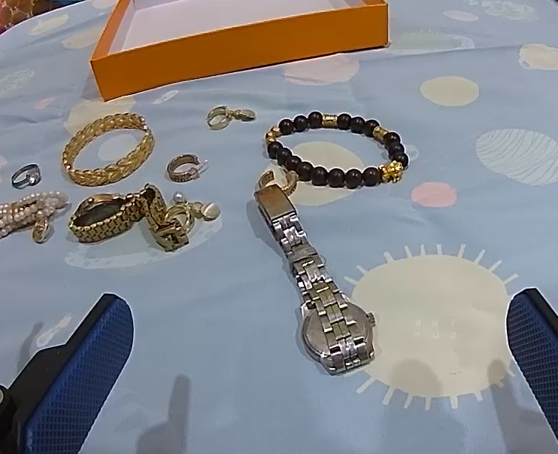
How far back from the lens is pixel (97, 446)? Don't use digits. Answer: one hundred forty millimetres
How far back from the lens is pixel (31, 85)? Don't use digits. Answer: three hundred fifty-one millimetres
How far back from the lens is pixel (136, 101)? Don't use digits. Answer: two hundred ninety-two millimetres
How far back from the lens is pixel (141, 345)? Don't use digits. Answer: one hundred sixty-seven millimetres
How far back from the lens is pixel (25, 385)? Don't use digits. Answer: seventy-seven millimetres
